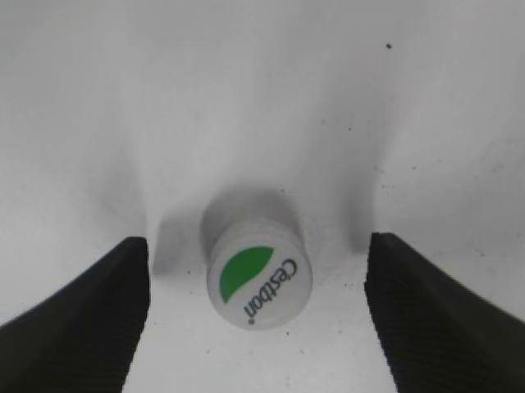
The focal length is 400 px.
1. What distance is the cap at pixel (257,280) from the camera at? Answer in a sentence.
The camera sees the cap at pixel (257,280) at a depth of 11.2 centimetres.
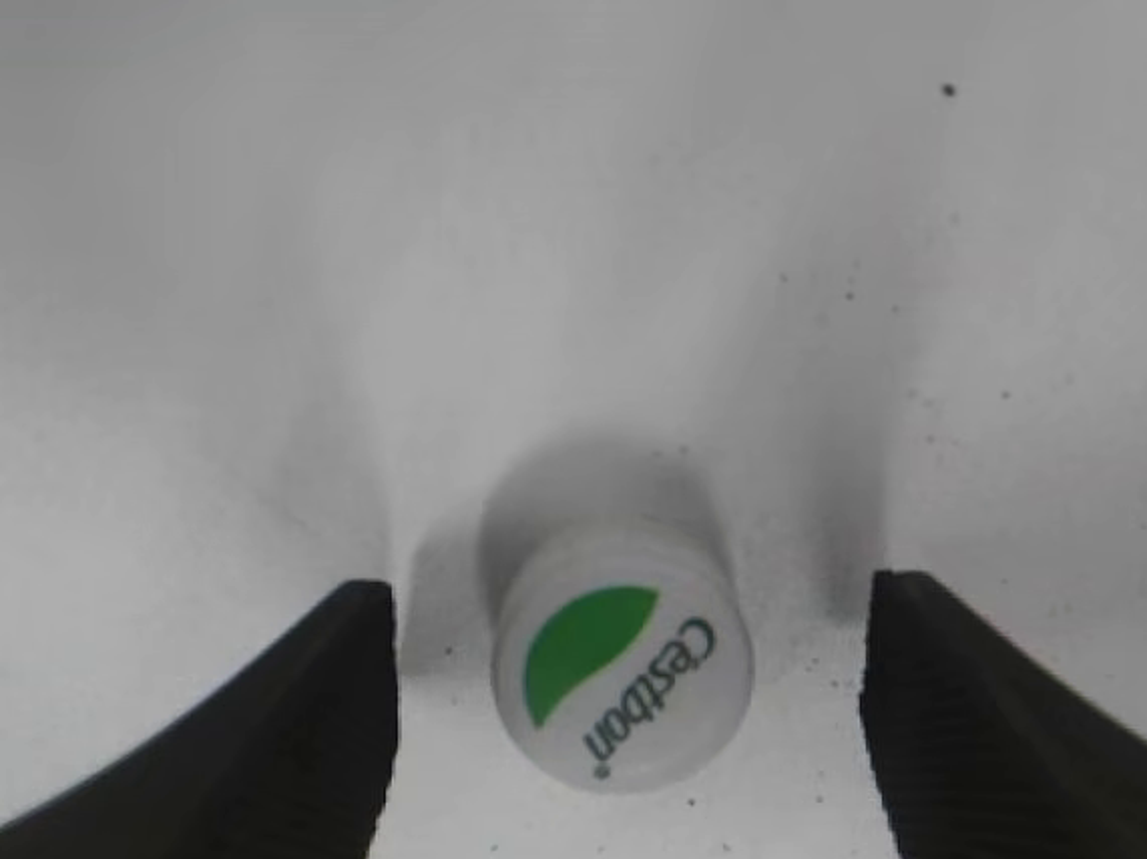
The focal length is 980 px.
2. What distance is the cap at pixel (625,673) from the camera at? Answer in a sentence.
The camera sees the cap at pixel (625,673) at a depth of 11.2 centimetres.
